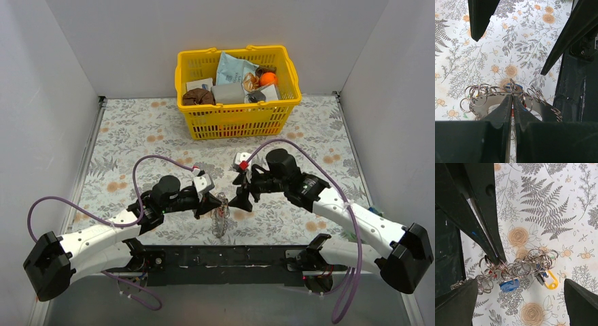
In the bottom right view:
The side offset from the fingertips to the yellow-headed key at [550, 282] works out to 0.053 m right.
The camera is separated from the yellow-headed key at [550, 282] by 0.314 m.
